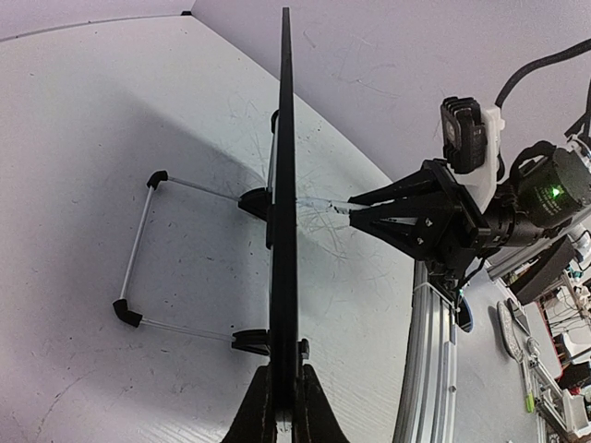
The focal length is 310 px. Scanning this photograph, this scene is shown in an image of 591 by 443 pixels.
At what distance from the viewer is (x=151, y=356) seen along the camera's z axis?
207 mm

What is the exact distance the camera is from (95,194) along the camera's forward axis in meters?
0.255

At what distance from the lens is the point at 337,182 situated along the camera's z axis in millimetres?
526

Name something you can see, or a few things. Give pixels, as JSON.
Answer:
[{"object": "wire prop", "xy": [138, 242]}]

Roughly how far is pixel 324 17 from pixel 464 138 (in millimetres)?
546

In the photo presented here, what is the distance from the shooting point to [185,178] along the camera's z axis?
1.093 ft

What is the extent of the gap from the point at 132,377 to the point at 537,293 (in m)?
1.579

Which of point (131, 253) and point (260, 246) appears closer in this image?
point (131, 253)

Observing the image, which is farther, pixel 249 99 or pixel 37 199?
pixel 249 99

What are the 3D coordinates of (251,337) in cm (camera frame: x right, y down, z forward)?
(-3.1, 10.5, 25.7)

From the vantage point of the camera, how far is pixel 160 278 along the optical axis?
250 millimetres

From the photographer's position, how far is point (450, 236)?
0.234 meters

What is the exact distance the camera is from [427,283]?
49.1 centimetres

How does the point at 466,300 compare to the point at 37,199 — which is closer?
the point at 37,199

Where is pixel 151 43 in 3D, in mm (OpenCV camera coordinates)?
(-237, -300, 458)

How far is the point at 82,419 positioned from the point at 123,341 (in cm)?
6.8

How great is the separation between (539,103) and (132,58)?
0.787 meters

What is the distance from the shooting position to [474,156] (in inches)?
7.78
